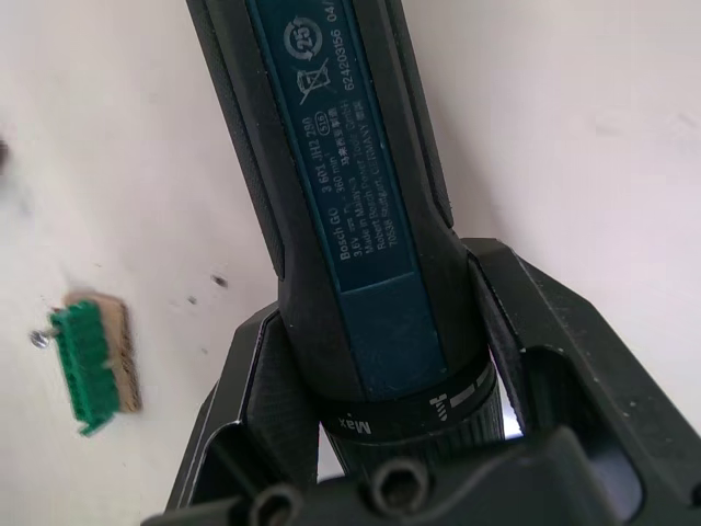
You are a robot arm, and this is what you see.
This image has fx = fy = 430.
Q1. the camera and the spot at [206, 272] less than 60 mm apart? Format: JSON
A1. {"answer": false}

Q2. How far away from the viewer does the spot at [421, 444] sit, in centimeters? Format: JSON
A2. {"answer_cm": 7.5}

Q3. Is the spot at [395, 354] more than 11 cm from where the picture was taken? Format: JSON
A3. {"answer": false}

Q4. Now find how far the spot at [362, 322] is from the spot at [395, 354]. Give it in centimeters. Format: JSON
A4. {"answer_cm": 0.8}

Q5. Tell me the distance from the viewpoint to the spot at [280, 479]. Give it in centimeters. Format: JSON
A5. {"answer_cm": 6.6}

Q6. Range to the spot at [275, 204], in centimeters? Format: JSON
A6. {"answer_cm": 6.7}

